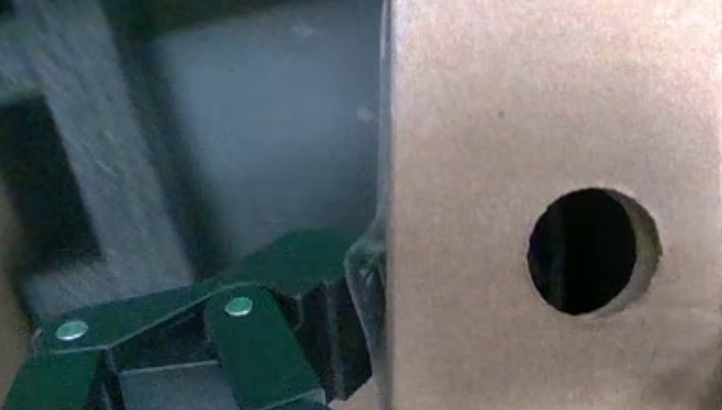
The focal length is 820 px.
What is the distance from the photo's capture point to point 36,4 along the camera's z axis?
439 millimetres

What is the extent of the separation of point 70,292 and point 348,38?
0.760 ft

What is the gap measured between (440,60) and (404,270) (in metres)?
0.030

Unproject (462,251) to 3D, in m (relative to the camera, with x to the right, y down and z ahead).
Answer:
(0.015, 0.007, 0.116)

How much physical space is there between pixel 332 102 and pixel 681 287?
45.9cm

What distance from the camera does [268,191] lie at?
1.881 ft

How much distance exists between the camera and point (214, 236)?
1.713 feet

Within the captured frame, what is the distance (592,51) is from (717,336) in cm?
4.7

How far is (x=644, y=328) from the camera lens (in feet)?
0.385

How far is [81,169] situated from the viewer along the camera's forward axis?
458 millimetres

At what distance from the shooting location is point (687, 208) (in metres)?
0.115

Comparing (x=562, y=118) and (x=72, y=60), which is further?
(x=72, y=60)

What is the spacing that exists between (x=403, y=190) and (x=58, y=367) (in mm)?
48

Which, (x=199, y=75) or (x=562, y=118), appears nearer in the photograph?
(x=562, y=118)

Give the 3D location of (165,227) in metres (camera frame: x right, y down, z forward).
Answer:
(-0.104, 0.012, 0.470)

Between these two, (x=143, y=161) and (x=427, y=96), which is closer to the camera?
(x=427, y=96)

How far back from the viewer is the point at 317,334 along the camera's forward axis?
0.123 m

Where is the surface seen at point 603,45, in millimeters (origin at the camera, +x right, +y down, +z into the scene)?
(35, -23, 113)

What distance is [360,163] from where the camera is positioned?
57.3 centimetres

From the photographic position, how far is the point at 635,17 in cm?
11.2

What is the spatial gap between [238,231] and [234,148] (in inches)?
2.40
